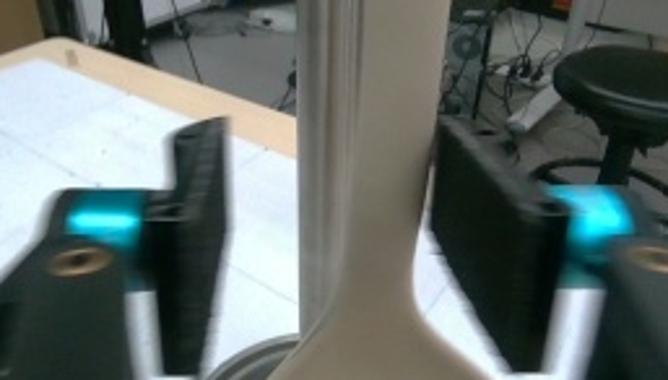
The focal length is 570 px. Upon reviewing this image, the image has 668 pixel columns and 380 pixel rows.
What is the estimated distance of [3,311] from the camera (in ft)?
0.204

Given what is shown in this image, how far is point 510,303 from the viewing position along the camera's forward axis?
7.9 cm

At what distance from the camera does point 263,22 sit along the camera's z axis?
280.3cm

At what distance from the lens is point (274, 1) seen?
309.3cm

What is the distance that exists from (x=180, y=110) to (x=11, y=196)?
0.187 metres

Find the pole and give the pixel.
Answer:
(334, 27)

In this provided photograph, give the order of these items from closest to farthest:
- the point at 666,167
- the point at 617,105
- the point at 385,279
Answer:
the point at 385,279, the point at 617,105, the point at 666,167

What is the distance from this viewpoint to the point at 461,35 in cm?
176.3

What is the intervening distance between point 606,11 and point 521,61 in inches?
14.64

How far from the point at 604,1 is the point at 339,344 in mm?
2101

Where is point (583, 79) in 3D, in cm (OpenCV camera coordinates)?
(46.1, -20.8, 109.2)

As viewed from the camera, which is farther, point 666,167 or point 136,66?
point 666,167

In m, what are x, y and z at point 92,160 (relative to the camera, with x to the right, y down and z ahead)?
(-0.215, -0.026, 0.483)

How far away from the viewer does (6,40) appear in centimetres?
186.7

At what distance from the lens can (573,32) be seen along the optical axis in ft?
5.969

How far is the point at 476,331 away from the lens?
339 millimetres

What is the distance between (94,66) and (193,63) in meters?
1.721

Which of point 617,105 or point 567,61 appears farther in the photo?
point 567,61
